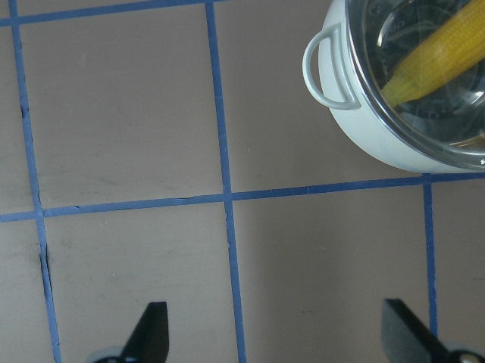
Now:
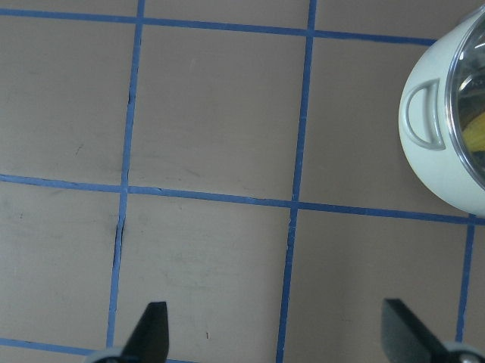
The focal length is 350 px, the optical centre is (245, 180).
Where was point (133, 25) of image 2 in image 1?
[9, 27]
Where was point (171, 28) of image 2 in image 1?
[51, 23]
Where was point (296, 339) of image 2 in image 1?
[257, 341]
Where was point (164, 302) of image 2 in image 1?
[109, 327]
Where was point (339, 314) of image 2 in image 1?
[299, 307]
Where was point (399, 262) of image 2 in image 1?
[354, 239]
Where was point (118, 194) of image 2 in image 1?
[34, 221]
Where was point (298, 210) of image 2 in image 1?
[233, 202]
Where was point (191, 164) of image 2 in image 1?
[105, 173]
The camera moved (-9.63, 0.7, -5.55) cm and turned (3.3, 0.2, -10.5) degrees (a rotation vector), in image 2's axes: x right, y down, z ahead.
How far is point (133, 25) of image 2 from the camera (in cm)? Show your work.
In image 1: (9, 27)
Lens distortion: small
With the camera's turn undone = (9, 27) rotated by (-3.3, -0.2, 10.5) degrees = (43, 11)
Parallax in x = 43 − 133 = -90 px
Pixels from centre = 43 − 245 = -202 px
Depth = (focal length × move right − pixels from centre × move ahead) ÷ parallax = (350 × (-9.63) − (-202) × (-5.55)) ÷ (-90) = (-3370.5 − 1121.1) ÷ (-90) = -4491.6 ÷ (-90) = 49.9 cm
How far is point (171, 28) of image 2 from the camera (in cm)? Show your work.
In image 1: (51, 23)
Lens distortion: small
With the camera's turn undone = (51, 23) rotated by (-3.3, -0.2, 10.5) degrees = (84, 15)
Parallax in x = 84 − 171 = -87 px
Pixels from centre = 84 − 245 = -161 px
Depth = (focal length × move right − pixels from centre × move ahead) ÷ parallax = (350 × (-9.63) − (-161) × (-5.55)) ÷ (-87) = (-3370.5 − 893.55) ÷ (-87) = -4264.05 ÷ (-87) = 49.0 cm
